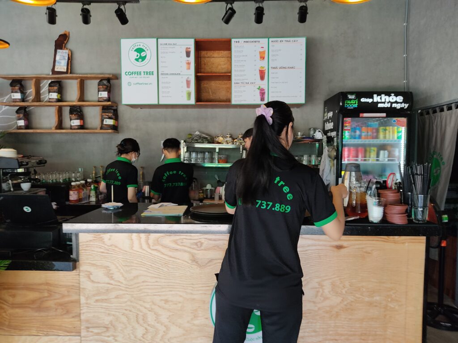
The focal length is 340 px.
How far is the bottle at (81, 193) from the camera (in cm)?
330.0
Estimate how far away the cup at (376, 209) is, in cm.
168.0
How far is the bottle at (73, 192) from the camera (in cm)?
322.0
